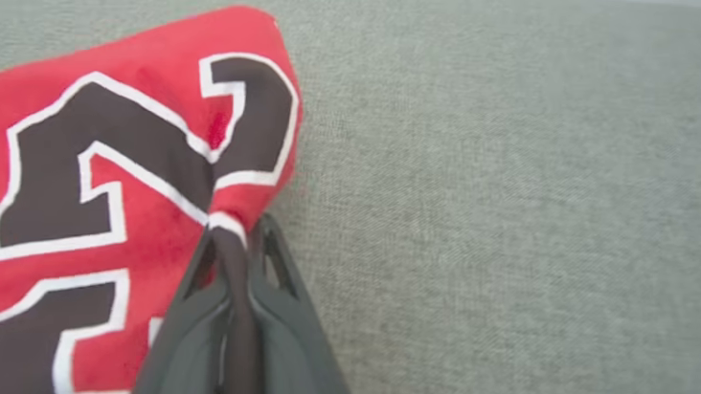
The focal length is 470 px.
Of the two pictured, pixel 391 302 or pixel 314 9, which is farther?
pixel 314 9

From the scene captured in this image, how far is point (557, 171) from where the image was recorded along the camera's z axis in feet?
0.61

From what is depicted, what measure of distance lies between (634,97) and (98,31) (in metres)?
0.26

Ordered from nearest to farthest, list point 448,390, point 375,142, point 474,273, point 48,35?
point 448,390 < point 474,273 < point 375,142 < point 48,35

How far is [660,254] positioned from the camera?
16.6 cm

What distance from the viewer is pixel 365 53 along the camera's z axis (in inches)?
9.12

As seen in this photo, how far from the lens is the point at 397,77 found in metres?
0.22

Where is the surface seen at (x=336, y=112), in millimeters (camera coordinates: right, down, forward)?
(-6, -35, 200)

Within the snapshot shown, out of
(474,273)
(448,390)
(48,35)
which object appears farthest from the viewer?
(48,35)

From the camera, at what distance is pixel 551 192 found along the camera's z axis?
7.05 inches

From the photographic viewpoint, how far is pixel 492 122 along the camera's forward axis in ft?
0.66

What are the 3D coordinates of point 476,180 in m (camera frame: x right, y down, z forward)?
(0.044, -0.006, 0.180)

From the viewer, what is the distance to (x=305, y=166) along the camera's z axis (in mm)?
177

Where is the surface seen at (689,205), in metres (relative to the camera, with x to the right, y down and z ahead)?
(0.114, 0.003, 0.181)

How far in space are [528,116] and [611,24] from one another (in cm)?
10.0

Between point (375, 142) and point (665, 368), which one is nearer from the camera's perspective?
point (665, 368)

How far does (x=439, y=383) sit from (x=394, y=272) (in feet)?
0.12

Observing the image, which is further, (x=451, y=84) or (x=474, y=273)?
(x=451, y=84)

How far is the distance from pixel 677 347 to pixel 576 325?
27mm

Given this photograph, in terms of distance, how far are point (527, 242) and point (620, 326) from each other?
0.03 m

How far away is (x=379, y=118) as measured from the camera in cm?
19.9

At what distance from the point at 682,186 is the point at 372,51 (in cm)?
13.3

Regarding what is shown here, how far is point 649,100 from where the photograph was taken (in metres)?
0.22
